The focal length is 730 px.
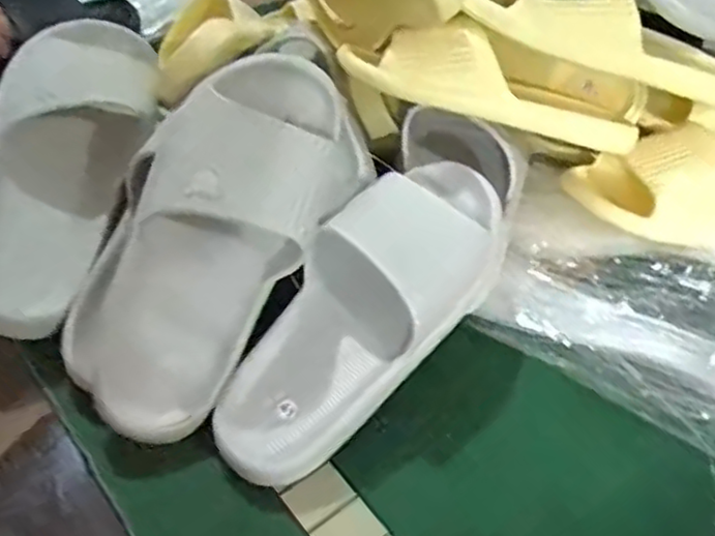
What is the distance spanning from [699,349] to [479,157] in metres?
0.266

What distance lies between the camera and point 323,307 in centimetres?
48.4

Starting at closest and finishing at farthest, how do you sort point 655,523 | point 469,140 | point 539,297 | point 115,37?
point 655,523 < point 539,297 < point 115,37 < point 469,140

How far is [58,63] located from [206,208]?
0.218 m

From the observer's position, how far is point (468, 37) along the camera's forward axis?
541mm

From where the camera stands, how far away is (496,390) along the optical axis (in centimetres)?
50.5

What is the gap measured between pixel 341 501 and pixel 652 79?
1.339ft

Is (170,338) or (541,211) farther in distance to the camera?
(541,211)

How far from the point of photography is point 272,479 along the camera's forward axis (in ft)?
1.504

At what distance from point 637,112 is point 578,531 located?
35.7 centimetres

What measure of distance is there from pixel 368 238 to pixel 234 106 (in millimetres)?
122

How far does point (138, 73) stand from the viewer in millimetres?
653

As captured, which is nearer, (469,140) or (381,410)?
(381,410)

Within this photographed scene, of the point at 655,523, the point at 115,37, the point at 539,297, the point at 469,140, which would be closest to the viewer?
the point at 655,523

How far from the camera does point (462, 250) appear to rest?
0.494m

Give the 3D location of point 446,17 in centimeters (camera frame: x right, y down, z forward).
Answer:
(6.6, -18.6, 54.0)

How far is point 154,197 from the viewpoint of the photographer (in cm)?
44.6

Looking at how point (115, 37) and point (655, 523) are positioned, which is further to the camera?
point (115, 37)

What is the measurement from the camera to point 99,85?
2.104 feet

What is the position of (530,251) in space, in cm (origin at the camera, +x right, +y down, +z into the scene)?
(13.9, -1.3, 58.6)

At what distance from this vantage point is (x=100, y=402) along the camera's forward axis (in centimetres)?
47.5

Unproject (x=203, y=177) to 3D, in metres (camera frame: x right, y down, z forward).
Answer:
(-0.092, -0.054, 0.436)

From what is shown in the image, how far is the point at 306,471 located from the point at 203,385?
0.088 m
